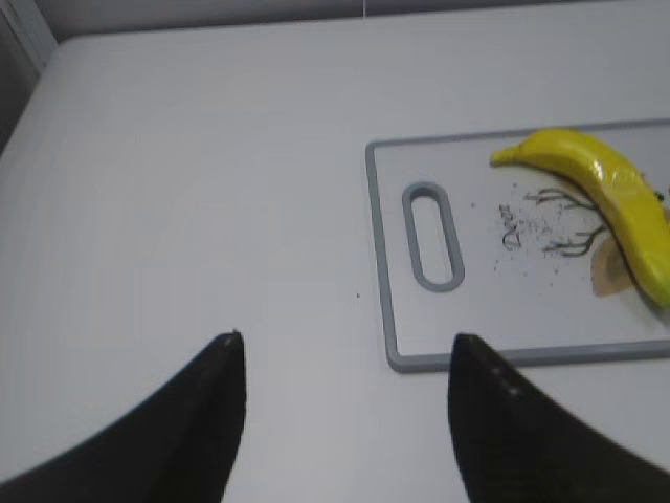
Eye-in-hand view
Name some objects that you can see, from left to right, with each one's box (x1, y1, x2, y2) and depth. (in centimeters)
- white cutting board: [374, 124, 670, 355], 39.3 cm
- yellow banana: [491, 129, 670, 307], 39.6 cm

